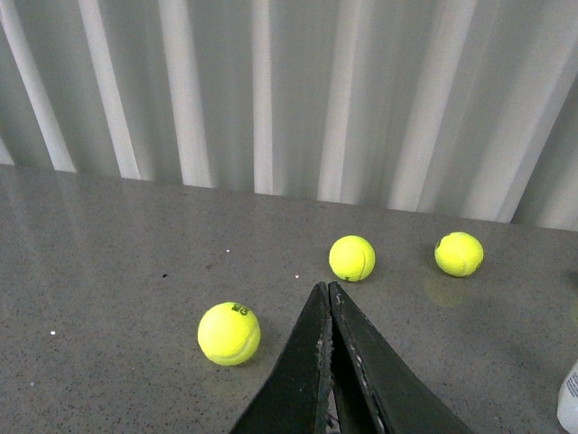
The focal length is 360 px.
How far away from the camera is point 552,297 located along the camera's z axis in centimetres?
53.6

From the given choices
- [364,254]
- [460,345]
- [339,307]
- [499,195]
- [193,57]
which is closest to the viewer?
[339,307]

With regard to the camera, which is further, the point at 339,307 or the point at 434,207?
the point at 434,207

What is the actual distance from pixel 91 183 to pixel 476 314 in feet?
2.472

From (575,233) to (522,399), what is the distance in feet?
1.555

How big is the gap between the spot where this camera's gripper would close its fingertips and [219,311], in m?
0.302

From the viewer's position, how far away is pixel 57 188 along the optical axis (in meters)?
0.727

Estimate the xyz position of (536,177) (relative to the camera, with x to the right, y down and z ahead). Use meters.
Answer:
(0.471, -0.085, 0.679)

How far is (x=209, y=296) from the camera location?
49.2 centimetres

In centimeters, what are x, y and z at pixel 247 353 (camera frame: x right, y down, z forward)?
(-4.3, 13.9, 38.1)

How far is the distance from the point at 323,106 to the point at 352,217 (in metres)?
0.215

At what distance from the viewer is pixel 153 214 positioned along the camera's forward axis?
66.4cm

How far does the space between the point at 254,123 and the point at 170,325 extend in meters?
0.394

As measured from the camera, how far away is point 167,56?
628 mm

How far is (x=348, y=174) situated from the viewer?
2.291ft

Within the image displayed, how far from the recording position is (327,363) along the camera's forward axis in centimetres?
7.1

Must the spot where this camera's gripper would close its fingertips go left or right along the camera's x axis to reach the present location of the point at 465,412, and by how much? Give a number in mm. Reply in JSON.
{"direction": "right", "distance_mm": 176}

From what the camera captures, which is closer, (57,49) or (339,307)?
(339,307)

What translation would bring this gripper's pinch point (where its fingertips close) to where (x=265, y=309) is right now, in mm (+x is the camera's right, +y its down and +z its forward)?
(-40, 94, 375)

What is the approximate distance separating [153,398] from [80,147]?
632 millimetres

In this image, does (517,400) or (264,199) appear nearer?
(517,400)

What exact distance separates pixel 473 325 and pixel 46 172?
87.7 centimetres

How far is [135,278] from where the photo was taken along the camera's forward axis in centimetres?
51.2

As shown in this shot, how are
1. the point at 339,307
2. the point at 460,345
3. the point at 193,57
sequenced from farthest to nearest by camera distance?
1. the point at 193,57
2. the point at 460,345
3. the point at 339,307

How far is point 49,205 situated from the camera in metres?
0.667

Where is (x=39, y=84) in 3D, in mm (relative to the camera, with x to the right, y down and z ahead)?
(-483, -266, 692)

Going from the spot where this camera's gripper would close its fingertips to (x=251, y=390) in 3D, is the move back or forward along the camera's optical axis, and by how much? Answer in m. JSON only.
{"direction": "forward", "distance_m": 0.276}
